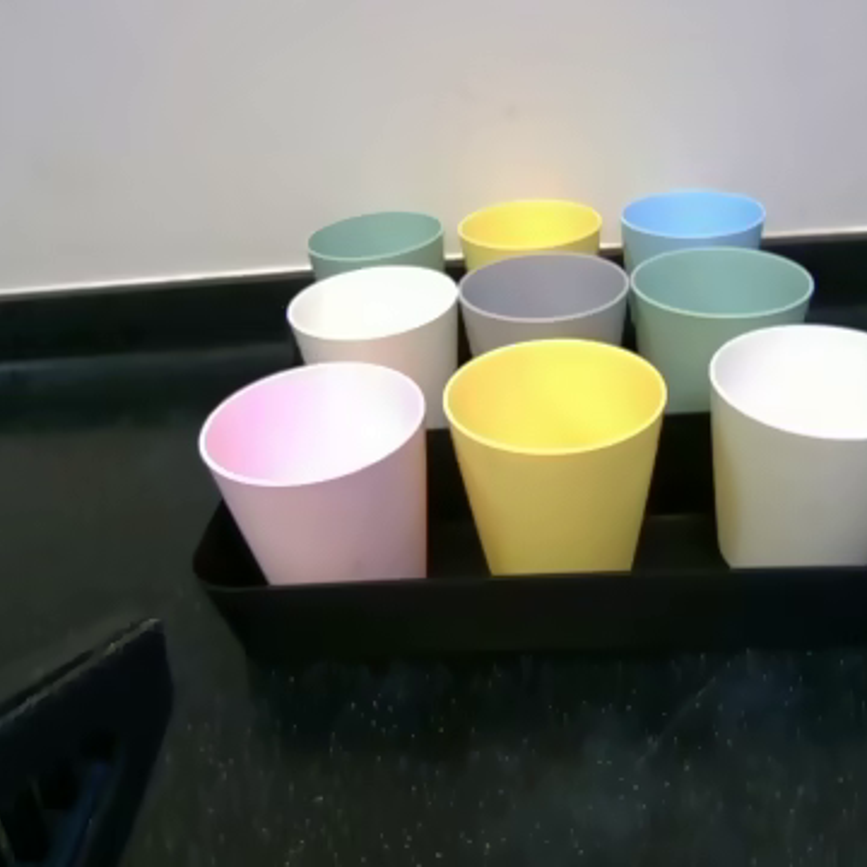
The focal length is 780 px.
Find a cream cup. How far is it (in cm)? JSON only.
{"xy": [827, 446], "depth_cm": 22.8}
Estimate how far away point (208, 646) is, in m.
0.300
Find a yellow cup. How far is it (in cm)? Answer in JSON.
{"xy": [557, 453], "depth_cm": 23.4}
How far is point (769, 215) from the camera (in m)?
0.463
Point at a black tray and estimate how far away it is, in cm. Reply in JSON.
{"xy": [564, 610], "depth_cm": 26.4}
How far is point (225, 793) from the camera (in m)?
0.246
